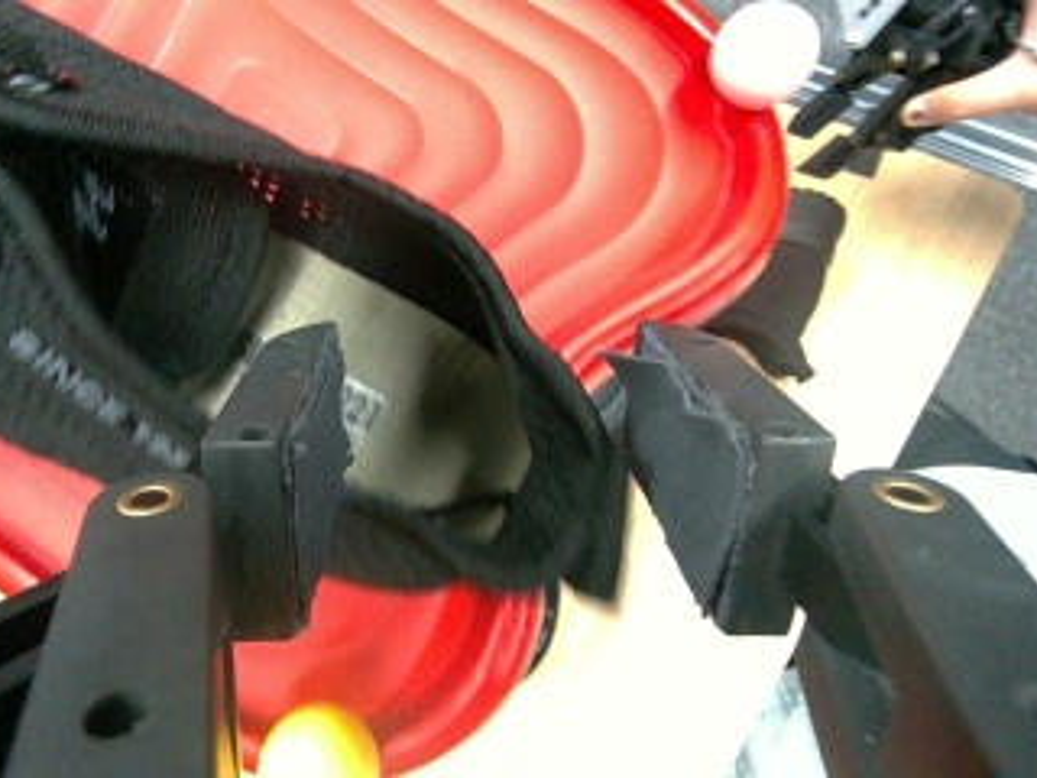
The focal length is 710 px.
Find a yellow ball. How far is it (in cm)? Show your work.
Pixel: (309, 747)
Opposite edges: (267, 740), (374, 740)
Size in the image = 374 - 267 = 107 px
Actual size ≈ 2.7 cm
Depth = focal length · actual size / size in the image = 710 · 2.7 / 107 = 17.9 cm
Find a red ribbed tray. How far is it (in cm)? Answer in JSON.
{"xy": [529, 134], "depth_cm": 23.3}
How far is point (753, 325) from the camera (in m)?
0.473
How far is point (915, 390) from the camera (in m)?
0.499
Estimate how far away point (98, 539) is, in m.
0.067
